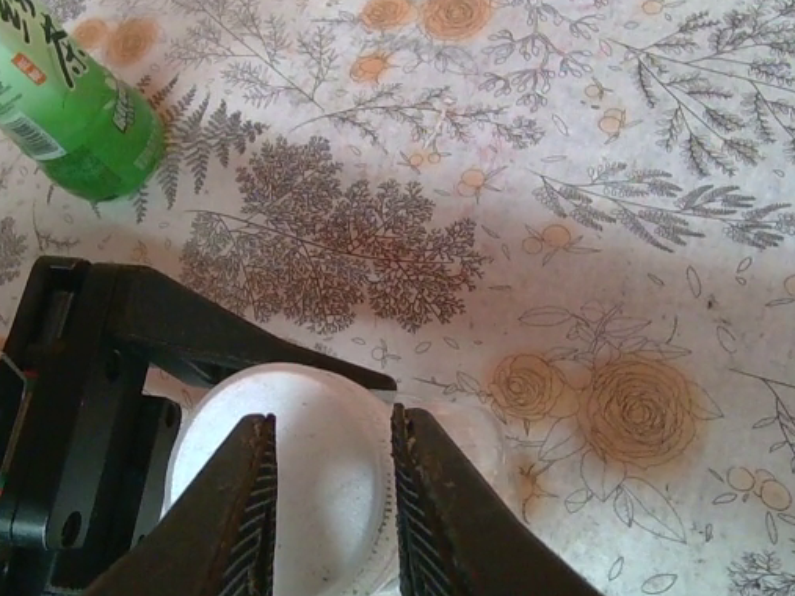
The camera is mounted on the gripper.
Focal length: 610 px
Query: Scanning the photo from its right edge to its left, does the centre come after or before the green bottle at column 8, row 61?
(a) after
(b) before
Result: b
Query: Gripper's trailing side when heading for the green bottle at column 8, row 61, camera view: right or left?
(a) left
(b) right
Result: b
